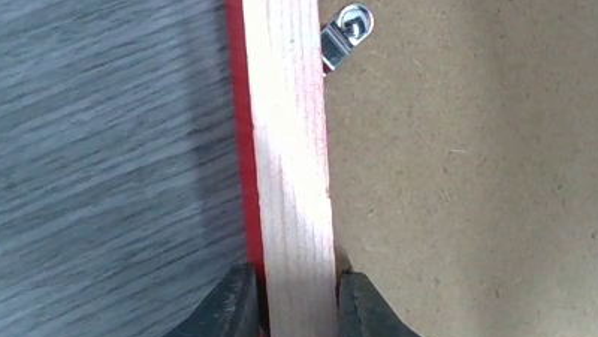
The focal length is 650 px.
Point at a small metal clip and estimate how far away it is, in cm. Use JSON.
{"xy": [344, 33], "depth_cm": 14.5}
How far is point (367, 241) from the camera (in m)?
0.154
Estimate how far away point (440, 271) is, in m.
0.160
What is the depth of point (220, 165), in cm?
14.6
